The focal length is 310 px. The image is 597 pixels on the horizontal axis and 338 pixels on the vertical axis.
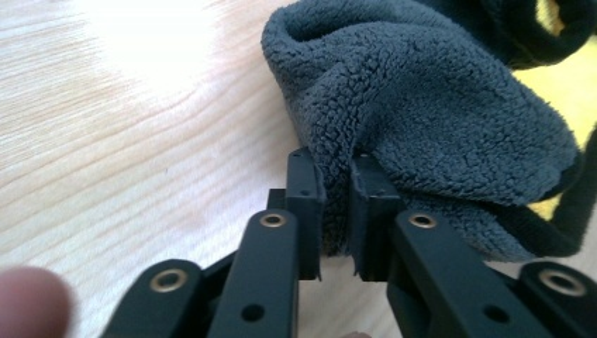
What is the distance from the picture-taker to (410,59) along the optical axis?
3.36 inches

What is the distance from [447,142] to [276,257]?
62 mm

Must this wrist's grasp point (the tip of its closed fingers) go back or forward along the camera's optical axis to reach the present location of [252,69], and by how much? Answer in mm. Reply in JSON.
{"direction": "forward", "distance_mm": 36}

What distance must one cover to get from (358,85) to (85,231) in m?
0.103

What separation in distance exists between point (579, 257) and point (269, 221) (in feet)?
0.355

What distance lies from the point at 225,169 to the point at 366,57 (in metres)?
0.068

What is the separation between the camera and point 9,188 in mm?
109

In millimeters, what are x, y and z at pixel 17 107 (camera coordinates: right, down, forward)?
(-116, -25, 125)

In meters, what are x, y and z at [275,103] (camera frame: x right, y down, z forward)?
(-0.011, -0.030, 0.140)

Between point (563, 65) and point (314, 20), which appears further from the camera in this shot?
point (563, 65)

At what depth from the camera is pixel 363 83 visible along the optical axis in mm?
86

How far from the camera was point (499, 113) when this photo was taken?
3.44 inches

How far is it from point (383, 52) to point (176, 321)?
0.264 feet

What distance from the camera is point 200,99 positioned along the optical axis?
0.450 feet

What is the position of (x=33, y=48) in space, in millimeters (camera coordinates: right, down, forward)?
(-124, -56, 142)

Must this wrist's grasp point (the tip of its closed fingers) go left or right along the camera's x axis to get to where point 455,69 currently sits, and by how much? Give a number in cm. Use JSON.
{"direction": "right", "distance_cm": 3.4}

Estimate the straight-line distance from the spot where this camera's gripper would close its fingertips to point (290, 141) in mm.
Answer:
29

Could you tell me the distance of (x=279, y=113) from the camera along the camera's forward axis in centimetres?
13.8

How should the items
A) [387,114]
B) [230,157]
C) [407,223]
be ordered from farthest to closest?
1. [230,157]
2. [387,114]
3. [407,223]

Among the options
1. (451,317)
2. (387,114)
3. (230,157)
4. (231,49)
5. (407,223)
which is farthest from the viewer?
(231,49)

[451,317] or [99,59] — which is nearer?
[451,317]

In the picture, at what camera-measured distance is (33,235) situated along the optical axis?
10.2 centimetres

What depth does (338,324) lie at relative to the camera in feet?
0.323

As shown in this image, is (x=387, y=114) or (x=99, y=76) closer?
(x=387, y=114)

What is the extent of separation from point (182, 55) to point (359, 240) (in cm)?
12.5

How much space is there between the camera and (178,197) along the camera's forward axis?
0.114m

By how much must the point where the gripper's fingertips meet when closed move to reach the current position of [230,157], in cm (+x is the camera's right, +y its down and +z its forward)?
(-3.7, -1.2, 1.1)
